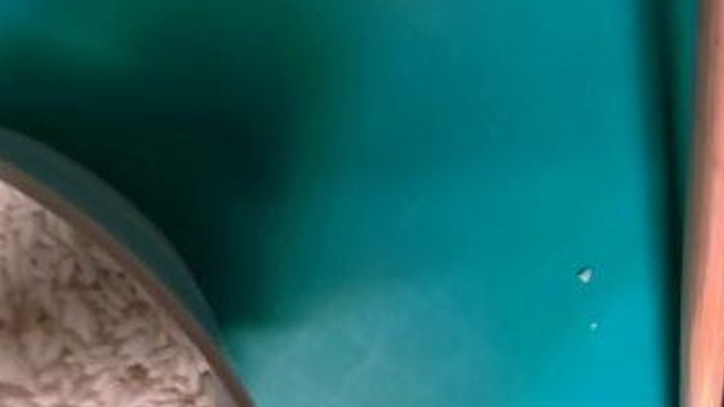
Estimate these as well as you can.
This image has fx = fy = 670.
[request] How far apart are the point at x=73, y=286 and the point at x=565, y=158 in real space, point to point, in cm? Just the number.
[reply] 8.3
[request] checking depth order, the point at x=73, y=286 or the point at x=563, y=339 nearer the camera?
[reply] point at x=73, y=286
[request] So how far away from us is the point at x=292, y=337 in this picture, in cm? Just the number.
[reply] 11.8
